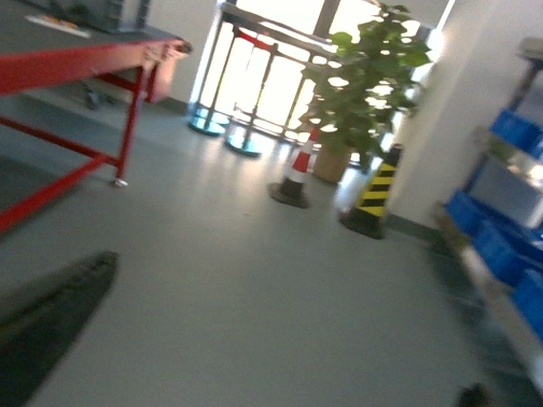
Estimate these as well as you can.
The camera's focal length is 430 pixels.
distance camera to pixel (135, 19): 2082 millimetres
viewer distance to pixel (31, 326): 79 millimetres
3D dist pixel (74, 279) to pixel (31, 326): 12 millimetres
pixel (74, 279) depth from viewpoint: 88 millimetres
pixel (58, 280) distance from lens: 87 millimetres
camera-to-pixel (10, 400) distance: 83 millimetres
